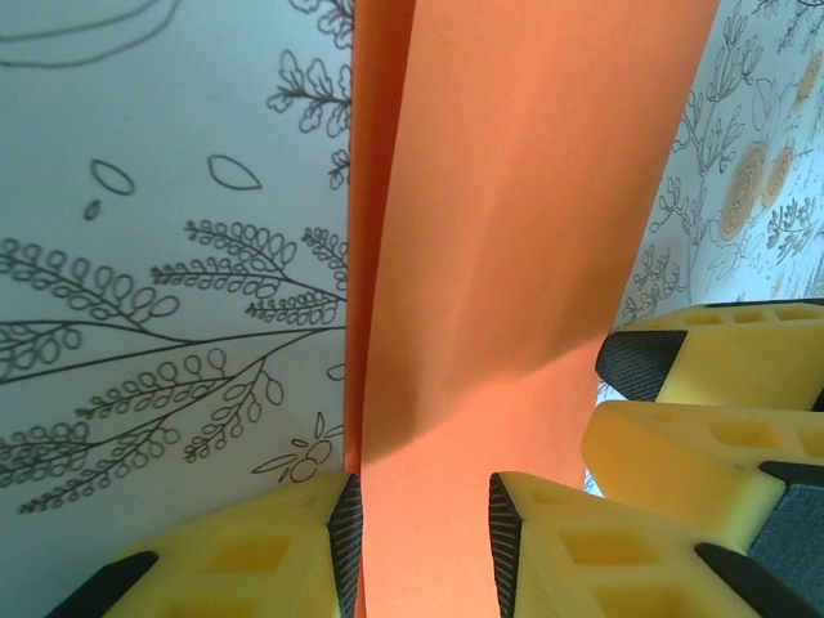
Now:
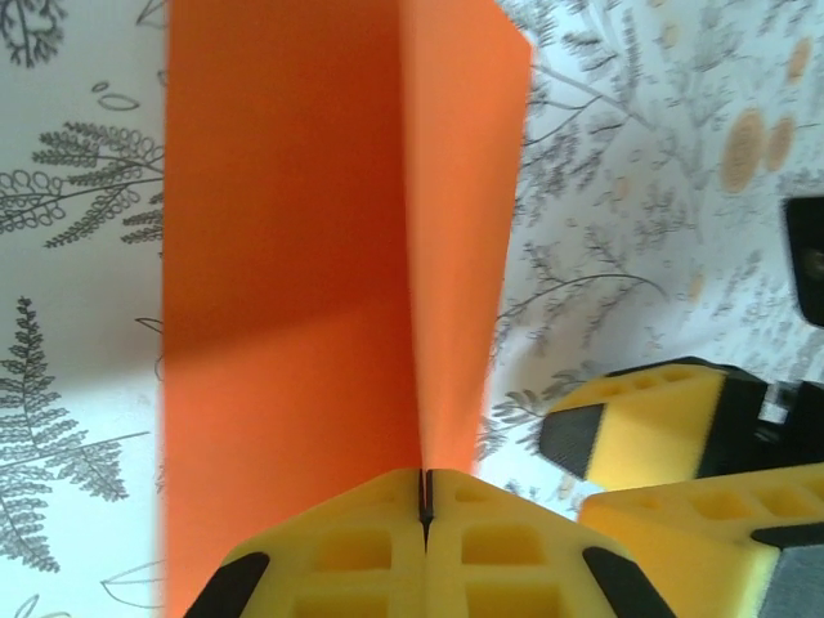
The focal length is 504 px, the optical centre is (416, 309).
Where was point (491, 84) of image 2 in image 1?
[437, 155]
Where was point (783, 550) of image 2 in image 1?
moved
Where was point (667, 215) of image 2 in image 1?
[660, 283]
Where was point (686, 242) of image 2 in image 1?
[676, 307]
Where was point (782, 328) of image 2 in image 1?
hidden
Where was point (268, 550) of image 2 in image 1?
on the gripper
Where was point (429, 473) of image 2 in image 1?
on the gripper
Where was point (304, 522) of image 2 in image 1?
on the gripper
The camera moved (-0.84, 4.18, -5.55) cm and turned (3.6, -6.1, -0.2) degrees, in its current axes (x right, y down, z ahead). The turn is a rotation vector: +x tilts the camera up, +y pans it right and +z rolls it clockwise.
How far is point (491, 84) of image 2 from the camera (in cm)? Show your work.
Match in image 1: (437, 155)
Lens distortion: small
Without the rotation = (437, 155) rotated by (-3.6, 6.1, 0.2) degrees = (491, 188)
Parallax in y = 188 − 84 = 104 px
Pixels from centre = 188 − 309 = -121 px
Depth = (focal length × move down − pixels from centre × move ahead) / parallax = (504 × 4.18 − (-121) × (-5.55)) / 104 = (2106.72 − 671.55) / 104 = 1435.17 / 104 = 13.8 cm
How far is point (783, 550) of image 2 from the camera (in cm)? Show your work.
Match in image 1: it moved, so can't triangulate
Depth ≈ 9.6 cm
